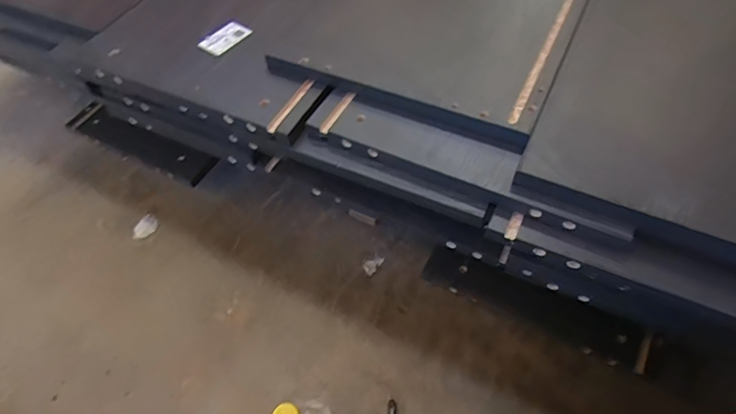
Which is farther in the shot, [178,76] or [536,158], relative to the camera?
[178,76]

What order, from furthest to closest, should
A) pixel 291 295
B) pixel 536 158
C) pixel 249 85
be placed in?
pixel 291 295 → pixel 249 85 → pixel 536 158

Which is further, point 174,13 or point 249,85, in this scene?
point 174,13

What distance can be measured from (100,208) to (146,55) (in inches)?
17.67

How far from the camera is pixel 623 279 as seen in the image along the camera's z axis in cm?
41.5

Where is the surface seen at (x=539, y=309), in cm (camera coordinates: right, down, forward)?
(24.1, 14.3, 65.0)

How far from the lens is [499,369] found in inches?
28.23

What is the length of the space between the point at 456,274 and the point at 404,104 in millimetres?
287

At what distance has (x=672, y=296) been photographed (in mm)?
404

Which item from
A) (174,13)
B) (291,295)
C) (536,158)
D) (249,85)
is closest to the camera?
(536,158)

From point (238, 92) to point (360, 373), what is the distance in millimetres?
453

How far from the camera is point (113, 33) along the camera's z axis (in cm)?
63.3

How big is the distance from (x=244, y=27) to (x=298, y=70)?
135 mm

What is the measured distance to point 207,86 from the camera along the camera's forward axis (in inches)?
21.77

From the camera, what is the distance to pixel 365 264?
82.7 cm

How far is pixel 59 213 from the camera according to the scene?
90.9 centimetres

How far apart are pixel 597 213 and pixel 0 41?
0.86 meters

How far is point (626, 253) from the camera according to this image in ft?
1.36

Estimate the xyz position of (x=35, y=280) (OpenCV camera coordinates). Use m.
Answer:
(-0.596, 0.132, 0.830)

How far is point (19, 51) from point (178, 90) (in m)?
0.35

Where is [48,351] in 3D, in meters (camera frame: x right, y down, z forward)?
(-0.525, 0.237, 0.760)

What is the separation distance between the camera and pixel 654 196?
409 mm
